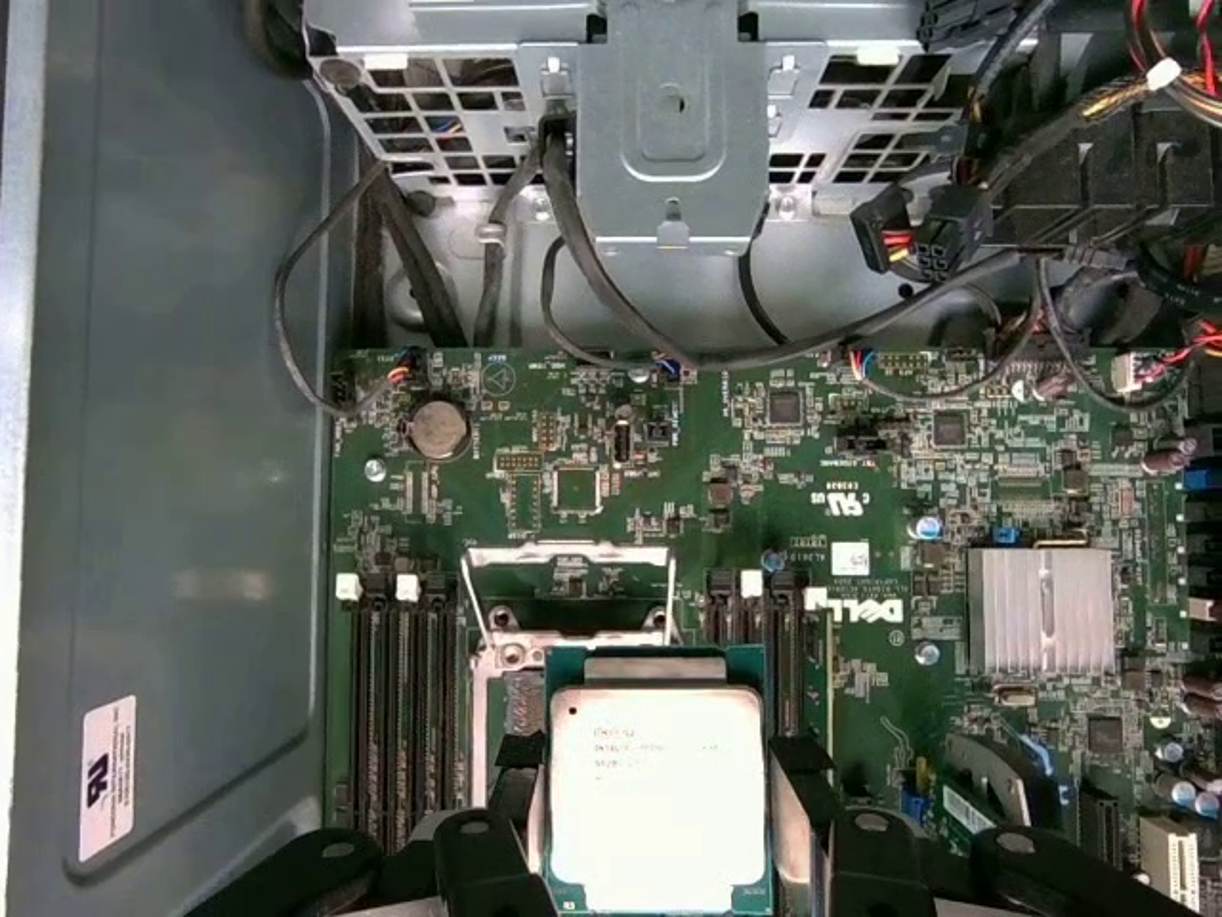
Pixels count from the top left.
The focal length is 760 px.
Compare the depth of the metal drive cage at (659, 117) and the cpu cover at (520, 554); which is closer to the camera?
the metal drive cage

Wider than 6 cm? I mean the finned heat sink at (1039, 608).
no

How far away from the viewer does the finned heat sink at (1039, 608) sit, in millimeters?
~251 mm

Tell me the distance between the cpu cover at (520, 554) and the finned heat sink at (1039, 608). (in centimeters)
~17.7 cm

